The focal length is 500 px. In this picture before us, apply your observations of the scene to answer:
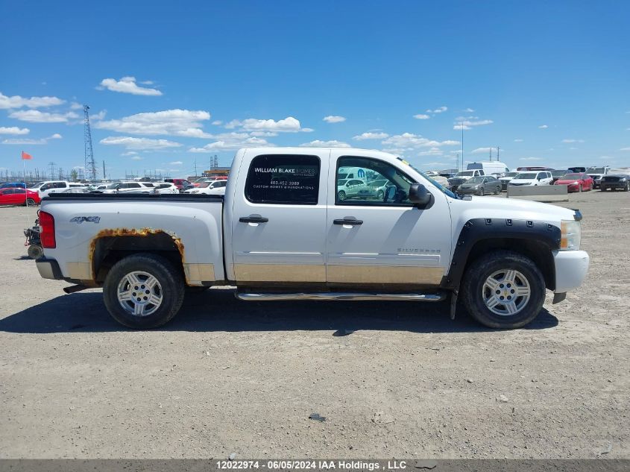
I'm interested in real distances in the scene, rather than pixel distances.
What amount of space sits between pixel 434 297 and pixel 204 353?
246cm

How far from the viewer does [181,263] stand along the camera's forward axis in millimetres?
5793

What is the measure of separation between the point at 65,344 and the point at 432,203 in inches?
162

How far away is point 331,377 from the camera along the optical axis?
4.23 m

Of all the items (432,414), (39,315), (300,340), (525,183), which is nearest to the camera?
(432,414)

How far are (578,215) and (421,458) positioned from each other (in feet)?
12.0

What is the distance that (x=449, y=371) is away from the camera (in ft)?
14.2

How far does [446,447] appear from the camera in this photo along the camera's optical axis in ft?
10.4

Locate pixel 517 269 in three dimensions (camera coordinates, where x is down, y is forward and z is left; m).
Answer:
(0.36, 5.29, -2.15)

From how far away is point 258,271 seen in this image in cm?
543

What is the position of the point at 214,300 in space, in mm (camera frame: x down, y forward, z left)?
(893, 6922, 1401)

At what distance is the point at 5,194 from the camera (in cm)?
3306

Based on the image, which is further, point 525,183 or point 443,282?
point 525,183

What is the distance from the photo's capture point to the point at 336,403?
3.77 meters

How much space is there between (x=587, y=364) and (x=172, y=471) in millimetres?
3607

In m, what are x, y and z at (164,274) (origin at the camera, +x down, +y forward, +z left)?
(0.42, 5.46, 1.65)

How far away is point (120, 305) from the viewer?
18.1 ft

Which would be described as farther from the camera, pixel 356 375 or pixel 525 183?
pixel 525 183

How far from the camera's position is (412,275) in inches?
210

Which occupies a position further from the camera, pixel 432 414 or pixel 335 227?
pixel 335 227

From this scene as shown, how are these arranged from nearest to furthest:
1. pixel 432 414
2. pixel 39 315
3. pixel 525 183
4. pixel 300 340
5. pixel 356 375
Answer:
1. pixel 432 414
2. pixel 356 375
3. pixel 300 340
4. pixel 39 315
5. pixel 525 183

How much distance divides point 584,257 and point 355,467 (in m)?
3.74

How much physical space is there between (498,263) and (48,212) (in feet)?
16.1
